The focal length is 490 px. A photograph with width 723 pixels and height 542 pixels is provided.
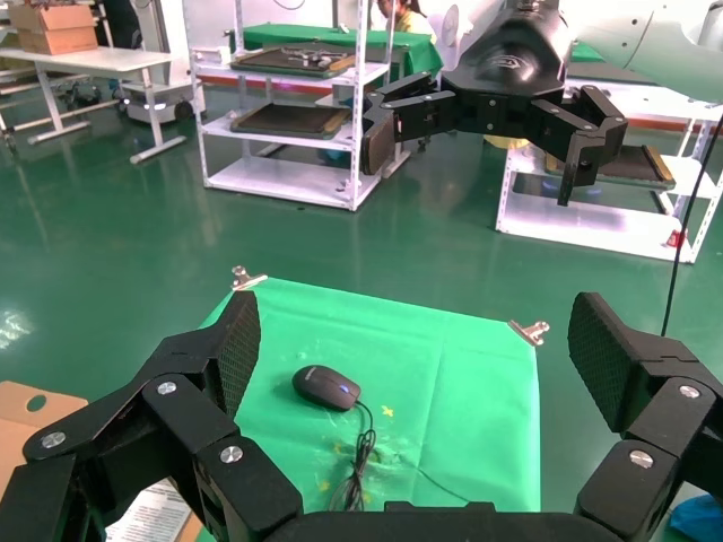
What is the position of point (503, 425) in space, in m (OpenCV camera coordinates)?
(0.212, 0.230, 0.719)

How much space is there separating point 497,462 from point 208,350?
63.6cm

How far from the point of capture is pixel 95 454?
0.095 metres

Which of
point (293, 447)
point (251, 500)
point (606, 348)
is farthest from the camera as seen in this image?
point (293, 447)

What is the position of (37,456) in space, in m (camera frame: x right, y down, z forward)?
(-0.058, 0.033, 0.090)

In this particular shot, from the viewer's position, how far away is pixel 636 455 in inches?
3.26

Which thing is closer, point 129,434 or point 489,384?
point 129,434

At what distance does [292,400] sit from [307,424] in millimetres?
53

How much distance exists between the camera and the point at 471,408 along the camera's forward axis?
74.6cm

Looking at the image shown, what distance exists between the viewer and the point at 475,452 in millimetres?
679

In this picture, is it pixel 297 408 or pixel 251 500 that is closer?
pixel 251 500

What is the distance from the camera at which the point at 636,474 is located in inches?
3.11

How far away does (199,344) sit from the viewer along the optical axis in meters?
0.126

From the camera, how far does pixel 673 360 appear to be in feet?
0.378

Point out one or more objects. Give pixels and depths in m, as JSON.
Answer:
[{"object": "mouse", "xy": [324, 387], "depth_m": 0.737}]

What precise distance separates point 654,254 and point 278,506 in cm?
299.7

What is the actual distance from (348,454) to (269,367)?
0.693ft

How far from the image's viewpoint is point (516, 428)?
0.715 metres
